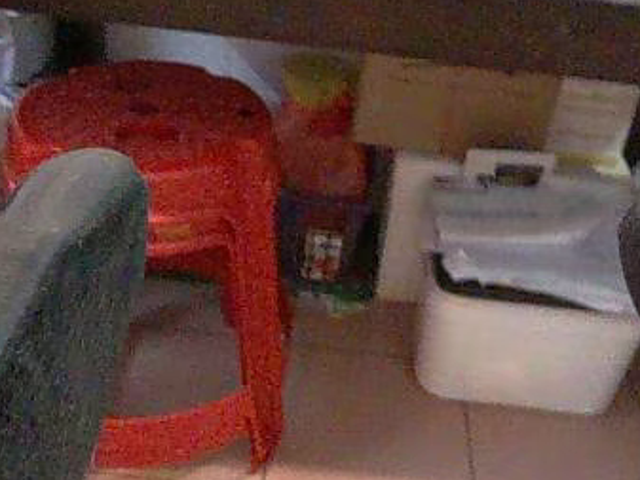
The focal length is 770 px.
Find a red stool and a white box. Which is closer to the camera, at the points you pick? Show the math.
Red stool: at (196, 129), depth ≈ 83.1 cm
White box: at (490, 351), depth ≈ 102.7 cm
Compare the depths: 83.1 < 102.7
Closer to the camera: red stool
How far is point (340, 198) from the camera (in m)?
1.196
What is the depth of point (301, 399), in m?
1.071
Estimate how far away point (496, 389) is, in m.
1.070
